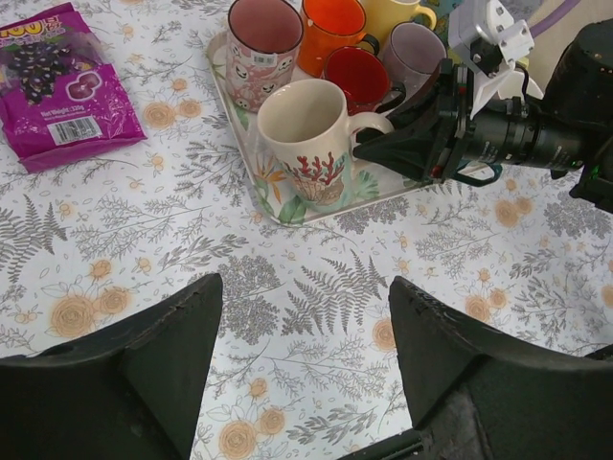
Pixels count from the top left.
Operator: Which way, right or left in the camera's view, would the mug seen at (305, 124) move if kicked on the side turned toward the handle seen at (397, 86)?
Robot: Left
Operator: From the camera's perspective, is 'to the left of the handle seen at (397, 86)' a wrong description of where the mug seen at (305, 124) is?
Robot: No
